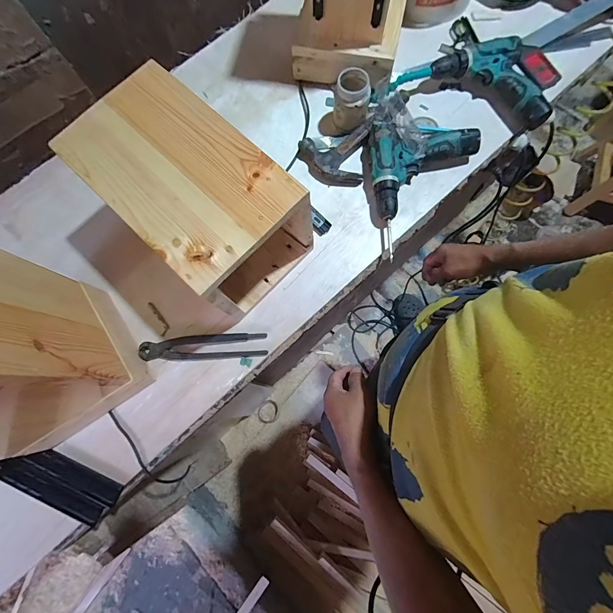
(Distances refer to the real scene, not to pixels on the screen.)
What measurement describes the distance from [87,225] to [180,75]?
37.4 centimetres

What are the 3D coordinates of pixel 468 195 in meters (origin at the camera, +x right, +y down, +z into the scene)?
(0.719, -0.491, 1.439)

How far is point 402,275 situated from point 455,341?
1150 mm

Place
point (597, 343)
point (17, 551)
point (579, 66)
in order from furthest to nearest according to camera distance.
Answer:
point (579, 66)
point (17, 551)
point (597, 343)

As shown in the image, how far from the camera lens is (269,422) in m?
1.252

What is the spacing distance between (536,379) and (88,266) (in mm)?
702

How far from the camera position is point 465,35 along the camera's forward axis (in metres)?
0.680

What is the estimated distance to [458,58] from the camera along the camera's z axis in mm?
628

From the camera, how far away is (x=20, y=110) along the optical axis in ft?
2.607

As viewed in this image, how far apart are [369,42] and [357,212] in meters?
0.319

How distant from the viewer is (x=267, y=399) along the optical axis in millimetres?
1283

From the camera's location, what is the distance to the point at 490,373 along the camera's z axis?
0.244 meters

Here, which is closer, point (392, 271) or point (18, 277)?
point (18, 277)

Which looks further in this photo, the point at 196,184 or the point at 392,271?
the point at 392,271

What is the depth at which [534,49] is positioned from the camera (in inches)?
26.26

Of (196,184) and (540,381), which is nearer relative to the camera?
(540,381)

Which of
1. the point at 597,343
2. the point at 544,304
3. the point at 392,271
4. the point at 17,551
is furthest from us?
the point at 392,271

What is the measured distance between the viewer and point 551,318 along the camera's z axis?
0.750ft

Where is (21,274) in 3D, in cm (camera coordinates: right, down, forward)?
(-35.7, -4.0, 40.7)

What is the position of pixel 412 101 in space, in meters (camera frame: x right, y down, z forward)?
(0.217, -0.420, 0.668)

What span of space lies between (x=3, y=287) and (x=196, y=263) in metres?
0.211

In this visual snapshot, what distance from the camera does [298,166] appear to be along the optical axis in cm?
65.5

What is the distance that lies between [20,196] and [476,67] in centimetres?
93.5
